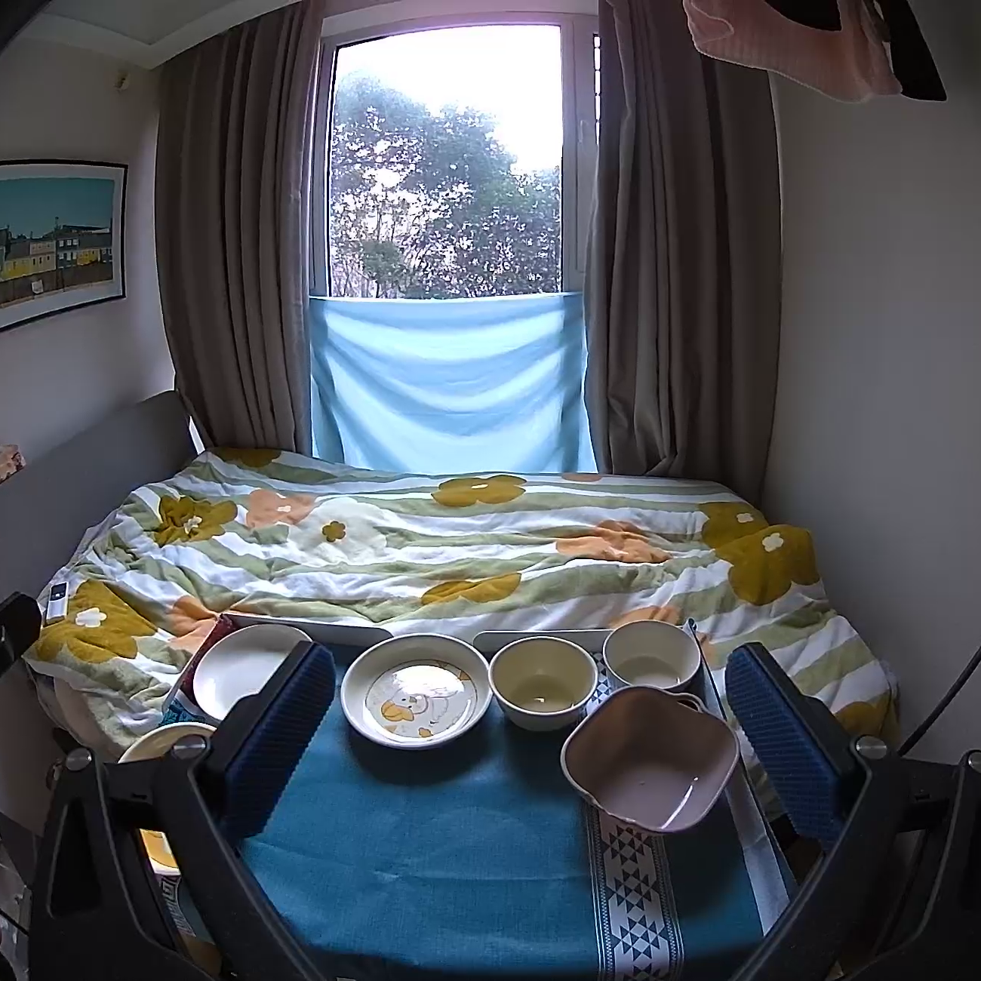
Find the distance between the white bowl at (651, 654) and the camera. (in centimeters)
54.0cm
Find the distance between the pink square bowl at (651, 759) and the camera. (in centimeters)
42.1cm
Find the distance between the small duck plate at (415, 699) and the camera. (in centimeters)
47.5cm
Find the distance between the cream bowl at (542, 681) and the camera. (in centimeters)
50.9cm
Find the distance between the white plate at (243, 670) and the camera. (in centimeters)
50.4cm
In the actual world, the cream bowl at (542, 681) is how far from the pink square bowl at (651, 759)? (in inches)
6.1in
